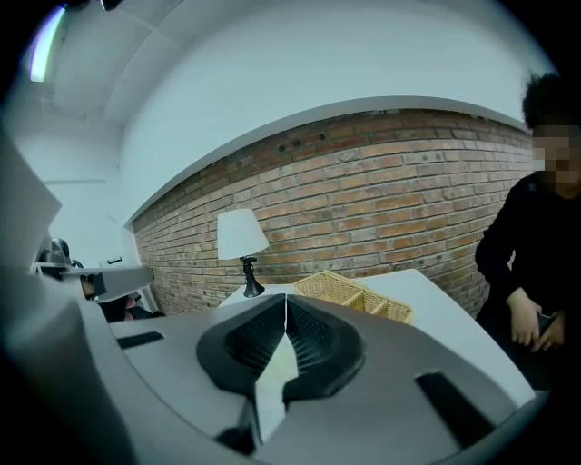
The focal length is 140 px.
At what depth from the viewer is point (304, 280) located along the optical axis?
0.43m

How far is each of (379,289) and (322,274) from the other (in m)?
0.22

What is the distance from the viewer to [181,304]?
111.4cm

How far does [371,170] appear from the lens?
50.5cm

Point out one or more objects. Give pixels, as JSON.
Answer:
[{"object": "wicker holder", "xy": [353, 292]}]

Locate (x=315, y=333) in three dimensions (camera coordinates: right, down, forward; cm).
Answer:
(1.6, 6.3, 7.0)

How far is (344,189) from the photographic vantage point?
553mm

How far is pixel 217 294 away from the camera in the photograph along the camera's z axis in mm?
880

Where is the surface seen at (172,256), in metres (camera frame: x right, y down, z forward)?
(-1.033, 0.245, 1.000)

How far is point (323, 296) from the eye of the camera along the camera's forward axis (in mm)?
453

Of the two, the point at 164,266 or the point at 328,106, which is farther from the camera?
the point at 164,266

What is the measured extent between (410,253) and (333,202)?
43.3 cm

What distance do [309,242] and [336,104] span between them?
0.58m

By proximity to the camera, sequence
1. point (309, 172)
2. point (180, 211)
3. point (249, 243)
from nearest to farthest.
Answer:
point (249, 243) < point (309, 172) < point (180, 211)

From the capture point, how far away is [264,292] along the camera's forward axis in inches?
22.17

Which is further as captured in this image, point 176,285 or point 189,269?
point 176,285

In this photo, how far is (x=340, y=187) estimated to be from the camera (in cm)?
55.5

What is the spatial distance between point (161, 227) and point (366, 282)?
1.60 metres
